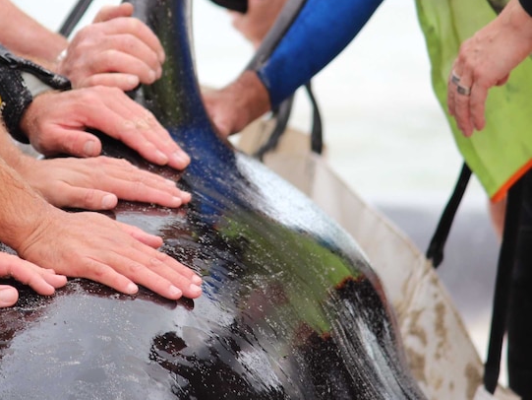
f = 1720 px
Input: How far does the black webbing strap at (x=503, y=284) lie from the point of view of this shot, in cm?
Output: 232.5
